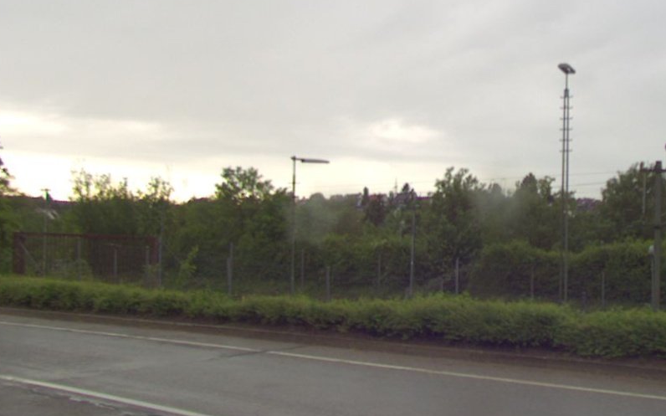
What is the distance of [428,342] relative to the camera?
38.5 feet

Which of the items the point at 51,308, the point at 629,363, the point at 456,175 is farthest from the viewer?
the point at 456,175

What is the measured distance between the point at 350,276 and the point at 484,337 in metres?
58.8

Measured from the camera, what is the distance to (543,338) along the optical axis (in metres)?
10.3

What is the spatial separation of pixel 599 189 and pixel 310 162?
3967 centimetres

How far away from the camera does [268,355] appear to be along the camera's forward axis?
1149cm

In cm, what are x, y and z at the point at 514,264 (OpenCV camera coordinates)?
(1321, 403, 5928)

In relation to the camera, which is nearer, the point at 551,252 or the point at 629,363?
the point at 629,363

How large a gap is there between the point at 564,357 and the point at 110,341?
7.38 meters

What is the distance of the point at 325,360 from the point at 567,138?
30094 millimetres

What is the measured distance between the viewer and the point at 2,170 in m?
33.8

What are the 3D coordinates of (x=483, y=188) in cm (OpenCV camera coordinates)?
(1338, -168, 7291)

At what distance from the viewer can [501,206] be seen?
2606 inches

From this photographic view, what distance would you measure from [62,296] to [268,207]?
5784cm

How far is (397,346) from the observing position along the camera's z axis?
1150cm

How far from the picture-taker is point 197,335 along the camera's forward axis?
14423 millimetres

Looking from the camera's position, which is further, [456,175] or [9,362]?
[456,175]

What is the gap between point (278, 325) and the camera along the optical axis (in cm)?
1396

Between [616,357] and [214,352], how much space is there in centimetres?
561

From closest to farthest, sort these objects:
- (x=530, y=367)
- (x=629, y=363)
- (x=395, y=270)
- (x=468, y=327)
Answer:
1. (x=629, y=363)
2. (x=530, y=367)
3. (x=468, y=327)
4. (x=395, y=270)

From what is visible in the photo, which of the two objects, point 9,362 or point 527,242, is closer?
point 9,362

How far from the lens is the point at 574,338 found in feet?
32.6

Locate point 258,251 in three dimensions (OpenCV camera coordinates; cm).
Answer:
(-634, 377, 7504)
